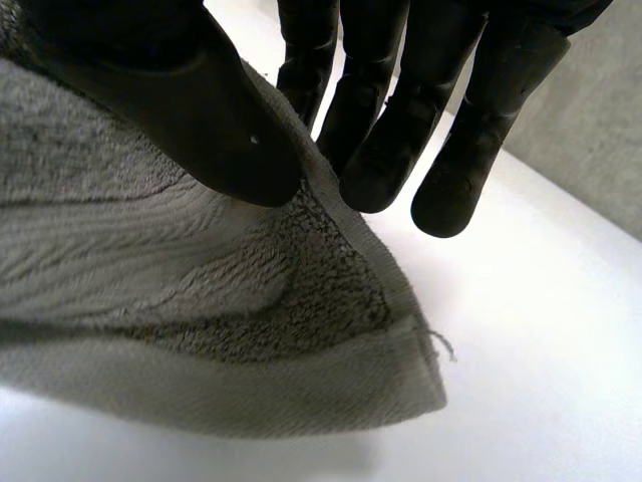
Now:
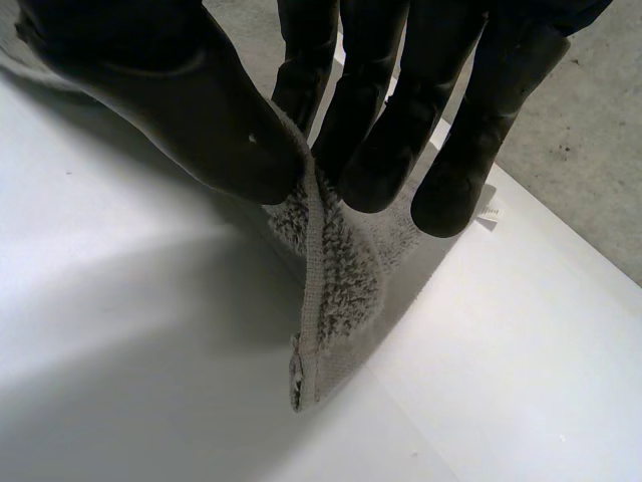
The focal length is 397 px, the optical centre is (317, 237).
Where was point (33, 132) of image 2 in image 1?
out of view
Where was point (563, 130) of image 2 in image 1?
out of view
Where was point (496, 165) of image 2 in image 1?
[588, 208]
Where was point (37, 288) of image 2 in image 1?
out of view
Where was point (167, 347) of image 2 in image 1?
out of view
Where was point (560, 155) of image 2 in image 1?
out of view
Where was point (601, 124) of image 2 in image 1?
out of view
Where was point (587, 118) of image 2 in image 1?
out of view
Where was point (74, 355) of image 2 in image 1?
out of view
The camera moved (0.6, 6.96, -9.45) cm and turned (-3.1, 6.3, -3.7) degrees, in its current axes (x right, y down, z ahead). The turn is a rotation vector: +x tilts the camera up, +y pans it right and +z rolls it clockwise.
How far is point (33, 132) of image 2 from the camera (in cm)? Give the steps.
Same point in image 1: out of view, so can't triangulate
Estimated depth ≈ 15.2 cm
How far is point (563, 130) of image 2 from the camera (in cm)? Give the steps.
Same point in image 1: out of view, so can't triangulate
Estimated depth ≈ 55.7 cm
